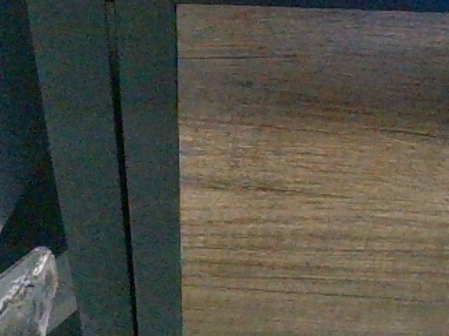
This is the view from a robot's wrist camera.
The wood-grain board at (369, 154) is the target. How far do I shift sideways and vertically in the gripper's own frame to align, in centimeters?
6.2 cm to the right; 6.3 cm down

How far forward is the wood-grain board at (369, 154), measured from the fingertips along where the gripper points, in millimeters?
Approximately 151 mm

